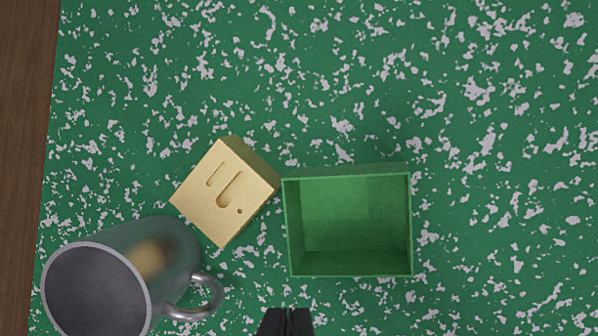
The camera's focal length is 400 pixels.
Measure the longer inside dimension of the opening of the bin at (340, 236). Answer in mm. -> 88
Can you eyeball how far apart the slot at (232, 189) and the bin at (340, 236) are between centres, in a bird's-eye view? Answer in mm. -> 95
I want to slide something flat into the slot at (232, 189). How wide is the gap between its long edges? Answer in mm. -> 11
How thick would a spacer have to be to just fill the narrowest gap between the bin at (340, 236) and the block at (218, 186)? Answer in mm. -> 10
